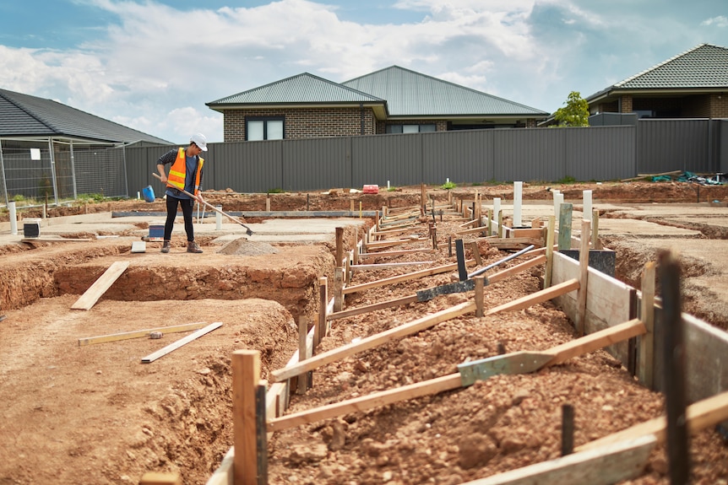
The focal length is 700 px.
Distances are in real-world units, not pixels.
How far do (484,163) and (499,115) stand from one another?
519 cm

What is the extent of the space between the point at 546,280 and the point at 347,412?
342 centimetres

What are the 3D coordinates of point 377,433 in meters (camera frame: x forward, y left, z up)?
(3.86, -0.08, -1.05)

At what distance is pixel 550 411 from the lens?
126 inches

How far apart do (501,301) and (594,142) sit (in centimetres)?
1960

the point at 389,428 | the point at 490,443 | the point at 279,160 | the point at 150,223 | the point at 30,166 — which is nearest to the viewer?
the point at 490,443

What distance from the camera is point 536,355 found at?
12.3ft

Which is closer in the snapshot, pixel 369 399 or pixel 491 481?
pixel 491 481

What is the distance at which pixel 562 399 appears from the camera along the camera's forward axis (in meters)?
3.30

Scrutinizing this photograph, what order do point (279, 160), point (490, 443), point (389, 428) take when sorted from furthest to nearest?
point (279, 160)
point (389, 428)
point (490, 443)

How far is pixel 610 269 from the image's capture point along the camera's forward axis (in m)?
6.42

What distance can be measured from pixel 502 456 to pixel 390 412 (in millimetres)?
1013

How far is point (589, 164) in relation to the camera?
2430 centimetres

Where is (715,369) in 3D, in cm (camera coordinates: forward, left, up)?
(324, -163, -59)

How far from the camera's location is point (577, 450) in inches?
110

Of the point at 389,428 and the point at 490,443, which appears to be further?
the point at 389,428

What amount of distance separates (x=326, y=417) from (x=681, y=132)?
80.1ft

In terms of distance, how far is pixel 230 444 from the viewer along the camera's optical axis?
5766 mm

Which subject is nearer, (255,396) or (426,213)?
(255,396)

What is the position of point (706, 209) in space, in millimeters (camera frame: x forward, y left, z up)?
(16188, -7914, 761)

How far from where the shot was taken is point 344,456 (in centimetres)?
373

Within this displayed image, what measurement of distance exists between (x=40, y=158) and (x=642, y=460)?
20854 millimetres

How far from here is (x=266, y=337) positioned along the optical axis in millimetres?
7281
